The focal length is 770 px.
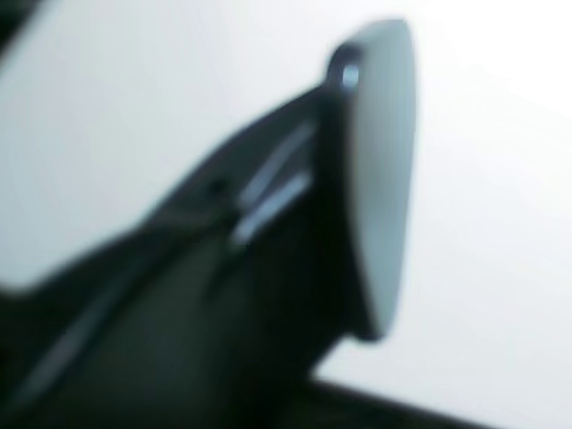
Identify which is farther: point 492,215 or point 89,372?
point 492,215

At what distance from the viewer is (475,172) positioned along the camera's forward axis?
0.23 metres

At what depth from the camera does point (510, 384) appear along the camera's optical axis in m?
0.20

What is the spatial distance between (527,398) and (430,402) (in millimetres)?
27

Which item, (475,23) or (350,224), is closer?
(350,224)

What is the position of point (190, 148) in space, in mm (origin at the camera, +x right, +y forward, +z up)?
(-32, 295, 24)

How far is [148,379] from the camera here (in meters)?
0.08

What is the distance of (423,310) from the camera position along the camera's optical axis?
0.735 ft

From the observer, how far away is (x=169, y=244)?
0.08 metres

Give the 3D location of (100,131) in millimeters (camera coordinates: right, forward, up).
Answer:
(-65, 319, 32)

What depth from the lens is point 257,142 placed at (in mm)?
96

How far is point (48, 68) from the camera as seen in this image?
35.0 cm

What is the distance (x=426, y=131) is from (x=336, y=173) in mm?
163

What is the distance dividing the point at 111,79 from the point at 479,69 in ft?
0.50

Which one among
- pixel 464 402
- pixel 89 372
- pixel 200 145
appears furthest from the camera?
pixel 200 145

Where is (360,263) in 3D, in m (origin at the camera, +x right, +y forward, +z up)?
(0.009, 0.098, -0.006)

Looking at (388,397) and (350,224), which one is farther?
(388,397)

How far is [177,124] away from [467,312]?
137 millimetres

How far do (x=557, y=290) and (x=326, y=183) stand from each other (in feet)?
0.44

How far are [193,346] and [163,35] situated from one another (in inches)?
10.44

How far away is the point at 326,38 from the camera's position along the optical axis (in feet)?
0.94

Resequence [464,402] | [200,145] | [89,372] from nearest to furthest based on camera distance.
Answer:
[89,372] < [464,402] < [200,145]

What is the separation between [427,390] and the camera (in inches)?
8.39
